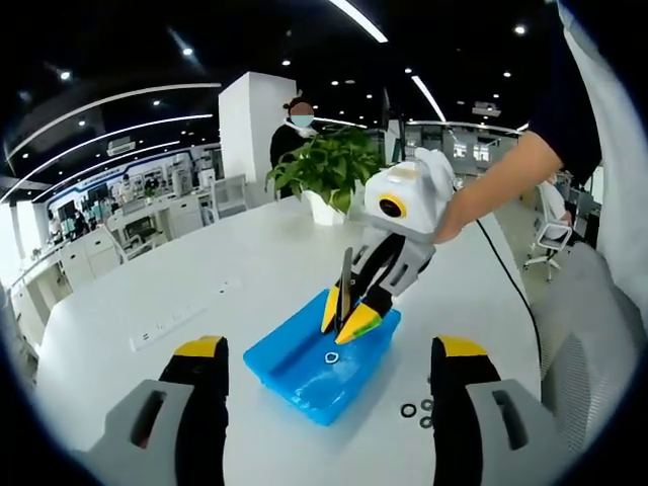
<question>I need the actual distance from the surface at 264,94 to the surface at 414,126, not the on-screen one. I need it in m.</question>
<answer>Roughly 4.319 m.</answer>
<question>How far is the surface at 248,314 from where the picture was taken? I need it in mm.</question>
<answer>349 mm.</answer>
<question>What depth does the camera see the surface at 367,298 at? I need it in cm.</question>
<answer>Its depth is about 19.4 cm.</answer>
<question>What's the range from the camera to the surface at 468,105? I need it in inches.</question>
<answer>Looks like 146.1 in.</answer>
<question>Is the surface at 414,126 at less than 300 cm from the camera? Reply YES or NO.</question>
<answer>NO</answer>
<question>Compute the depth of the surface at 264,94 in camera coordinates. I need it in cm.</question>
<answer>About 259.1 cm from the camera.</answer>
